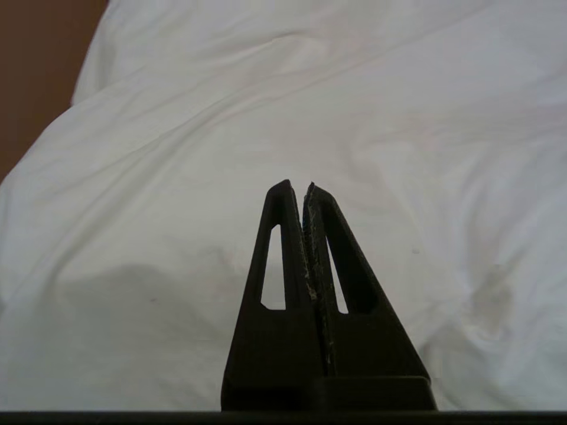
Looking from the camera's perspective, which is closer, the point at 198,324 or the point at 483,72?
the point at 198,324

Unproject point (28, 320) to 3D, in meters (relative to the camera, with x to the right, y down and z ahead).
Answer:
(-0.215, 0.091, 0.312)

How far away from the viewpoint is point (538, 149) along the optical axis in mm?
327

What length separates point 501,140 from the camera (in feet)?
1.131

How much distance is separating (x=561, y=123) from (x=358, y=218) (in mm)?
219

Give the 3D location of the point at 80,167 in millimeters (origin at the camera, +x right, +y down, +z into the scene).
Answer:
(-198, -44, 365)

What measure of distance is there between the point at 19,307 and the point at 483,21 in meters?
0.584

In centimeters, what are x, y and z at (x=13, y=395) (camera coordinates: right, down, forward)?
(-24.1, 16.4, 33.1)

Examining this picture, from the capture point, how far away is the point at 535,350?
0.285 meters

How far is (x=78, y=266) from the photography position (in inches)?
12.42

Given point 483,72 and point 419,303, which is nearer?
point 419,303

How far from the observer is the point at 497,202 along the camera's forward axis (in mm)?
303

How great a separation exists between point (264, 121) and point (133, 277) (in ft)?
0.600

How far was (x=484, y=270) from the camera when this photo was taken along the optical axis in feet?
0.959

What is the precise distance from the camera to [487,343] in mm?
278

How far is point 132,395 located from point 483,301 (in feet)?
1.088

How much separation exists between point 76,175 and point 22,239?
0.242 ft

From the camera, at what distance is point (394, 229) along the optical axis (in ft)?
1.026

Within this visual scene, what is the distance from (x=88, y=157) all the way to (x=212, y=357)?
0.226m

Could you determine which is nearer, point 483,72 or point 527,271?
point 527,271

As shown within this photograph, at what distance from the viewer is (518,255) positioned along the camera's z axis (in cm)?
28.4
